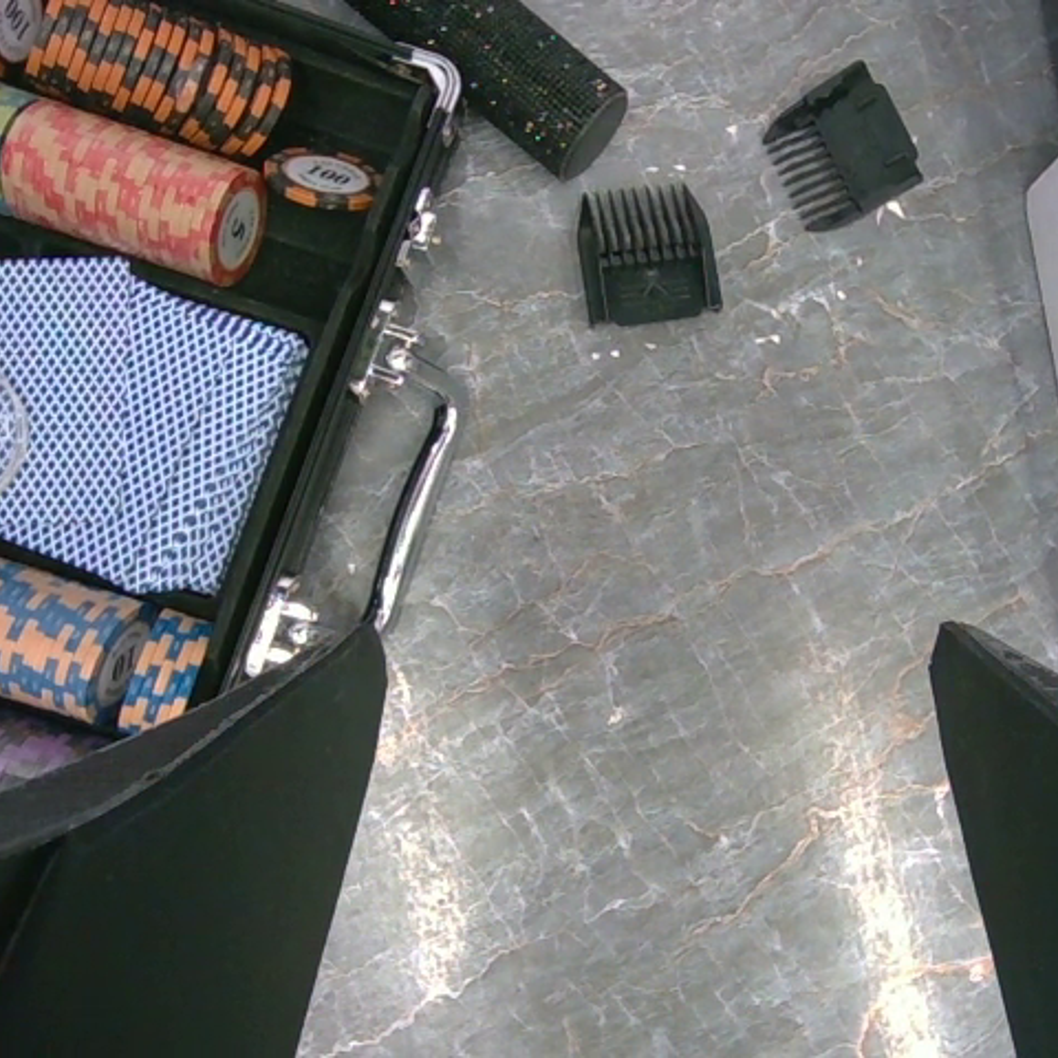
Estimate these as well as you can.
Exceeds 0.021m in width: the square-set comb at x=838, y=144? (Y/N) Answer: Y
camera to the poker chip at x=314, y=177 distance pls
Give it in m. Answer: approx. 0.318m
